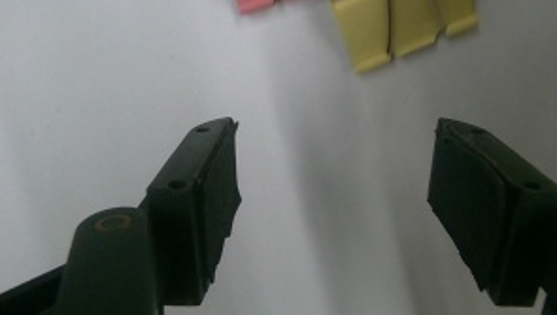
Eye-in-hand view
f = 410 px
the surface at (267,300) depth from viewpoint ... 155 millimeters
measured depth of the surface at (161,197) ... 72 millimeters
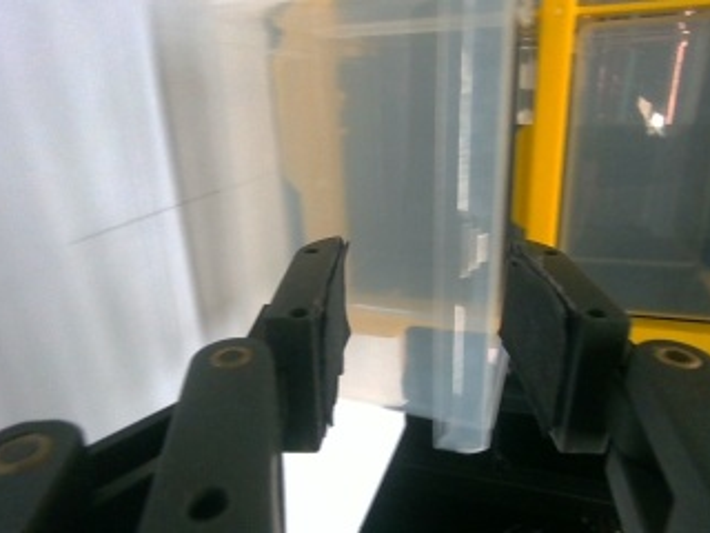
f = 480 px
the surface at (280,69) depth from viewpoint ... 203 millimeters
measured depth of the surface at (524,489) ... 1176 millimeters
